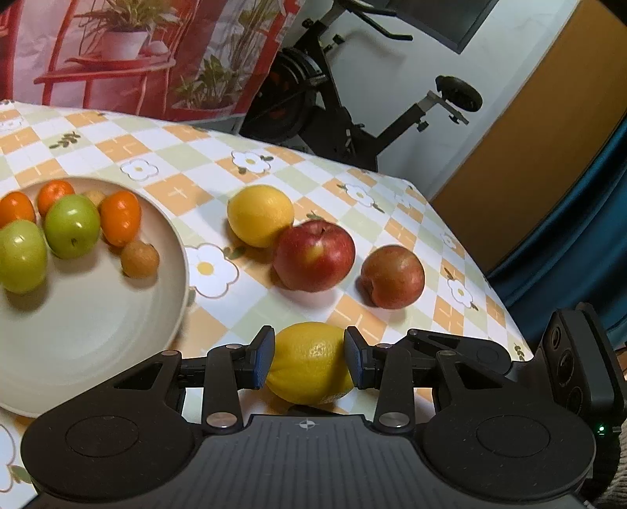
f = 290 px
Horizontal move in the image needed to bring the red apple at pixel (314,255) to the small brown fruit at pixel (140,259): left.
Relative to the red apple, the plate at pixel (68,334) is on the left in the image.
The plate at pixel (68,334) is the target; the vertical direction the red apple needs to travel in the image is down.
